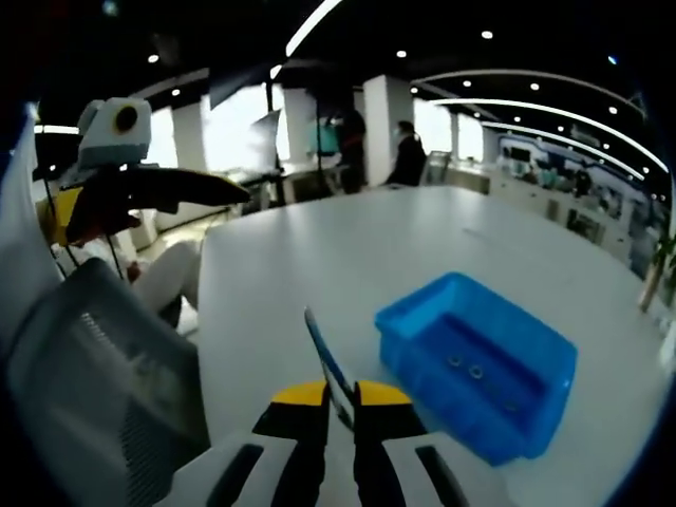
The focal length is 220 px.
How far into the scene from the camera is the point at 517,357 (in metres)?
0.16

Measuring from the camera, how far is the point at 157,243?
2.72 metres

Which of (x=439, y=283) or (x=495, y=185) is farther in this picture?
(x=495, y=185)

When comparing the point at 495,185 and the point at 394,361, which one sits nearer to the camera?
the point at 394,361

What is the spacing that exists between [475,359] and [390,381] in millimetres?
92

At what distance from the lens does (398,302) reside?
188mm

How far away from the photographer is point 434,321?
229 millimetres

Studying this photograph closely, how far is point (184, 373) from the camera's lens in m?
0.18

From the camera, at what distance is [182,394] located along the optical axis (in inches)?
6.23

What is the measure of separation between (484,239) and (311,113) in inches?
75.52

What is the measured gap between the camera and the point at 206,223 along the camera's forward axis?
3231 millimetres

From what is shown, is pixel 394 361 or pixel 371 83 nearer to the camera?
pixel 394 361

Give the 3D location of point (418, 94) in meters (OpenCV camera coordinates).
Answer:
(1.672, -3.796, 3.421)

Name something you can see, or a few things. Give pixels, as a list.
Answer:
- blue tweezers (325,358)
- blue container (507,428)

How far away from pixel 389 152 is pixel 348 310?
390.8 cm

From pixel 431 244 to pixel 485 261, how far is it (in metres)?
0.11

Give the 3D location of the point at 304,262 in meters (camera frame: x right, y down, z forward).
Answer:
(-0.059, -0.017, 0.371)

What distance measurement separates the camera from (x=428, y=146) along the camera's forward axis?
13.333ft
